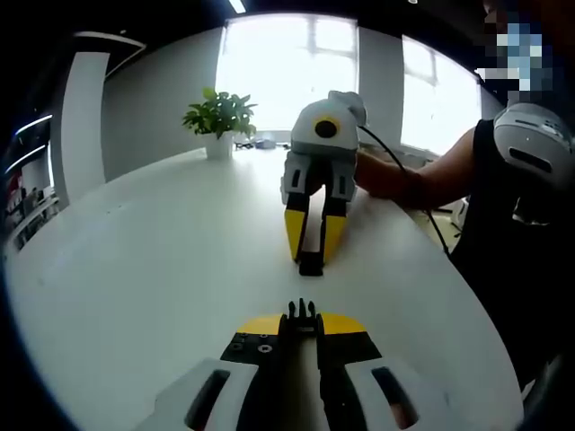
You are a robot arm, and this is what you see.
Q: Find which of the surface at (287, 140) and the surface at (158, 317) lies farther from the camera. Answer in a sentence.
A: I'd go with the surface at (287, 140).
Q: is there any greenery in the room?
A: yes, there is
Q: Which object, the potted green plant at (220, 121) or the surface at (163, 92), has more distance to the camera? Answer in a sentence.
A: The surface at (163, 92) is further away.
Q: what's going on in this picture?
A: a person is holding a gripper with black and yellow fingers over a white table, facing the camera's own similar gripper, with a plant and bright windows behind.
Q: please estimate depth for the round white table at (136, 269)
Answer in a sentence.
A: The camera is 147 mm from the round white table at (136, 269).
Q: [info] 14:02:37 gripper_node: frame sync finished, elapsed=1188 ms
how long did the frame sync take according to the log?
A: 1188 ms
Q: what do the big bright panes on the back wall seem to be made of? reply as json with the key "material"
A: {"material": "glass"}
